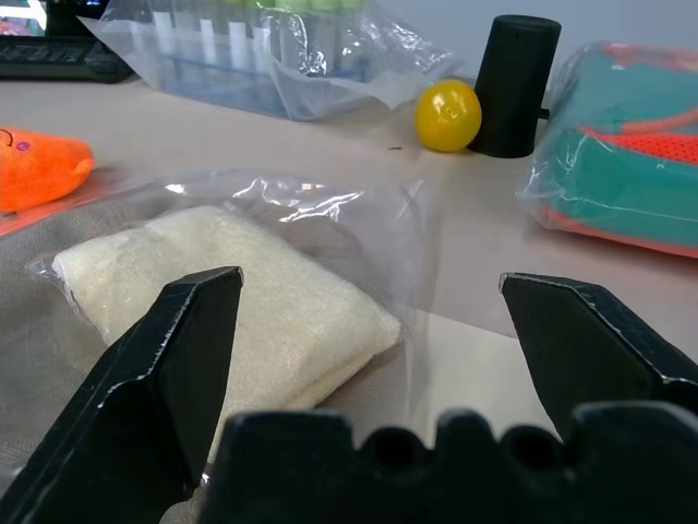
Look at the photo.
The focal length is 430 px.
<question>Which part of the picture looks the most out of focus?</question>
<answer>The gripper parts along the bottom edge</answer>
<question>Could you tell me how far apart the spot at [600, 195] and the point @ [279, 308] really are? A rough figure will do. Tell me briefly.</question>
<answer>8in or so.</answer>
<question>From the camera, how far is the point @ [279, 308]? A rough figure will do. Tell me briefly.</question>
<answer>Somewhere near 7in.</answer>
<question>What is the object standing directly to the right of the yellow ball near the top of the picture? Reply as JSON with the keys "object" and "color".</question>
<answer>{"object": "cylinder", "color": "black"}</answer>
<question>Which has the lower depth value, the spot at [600, 195] or the spot at [360, 63]? Tell me briefly.</question>
<answer>Should be the spot at [600, 195].</answer>
<question>Find the depth of the spot at [298, 112]. A rough figure will do. Tell me briefly.</question>
<answer>17in, roughly.</answer>
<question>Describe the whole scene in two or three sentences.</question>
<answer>A black gripper with two open jaws faces a pale tabletop holding several items, many of them in clear plastic bags. A bag with folded cream-coloured cloth lies in front, with a bright orange item to the left and a teal and red bagged item to the right. Further back are a small yellow ball, a black cylinder and a bag of objects with light green tops.</answer>
